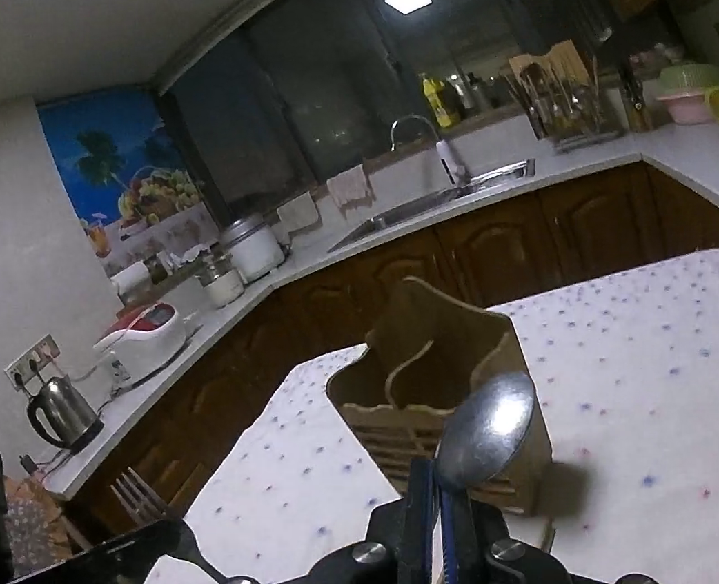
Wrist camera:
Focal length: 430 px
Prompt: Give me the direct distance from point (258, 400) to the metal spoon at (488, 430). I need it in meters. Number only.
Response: 1.47

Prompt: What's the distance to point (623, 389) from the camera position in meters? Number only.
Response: 0.33

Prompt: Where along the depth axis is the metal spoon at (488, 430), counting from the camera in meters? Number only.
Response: 0.10

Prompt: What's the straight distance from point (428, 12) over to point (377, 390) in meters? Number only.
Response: 1.95

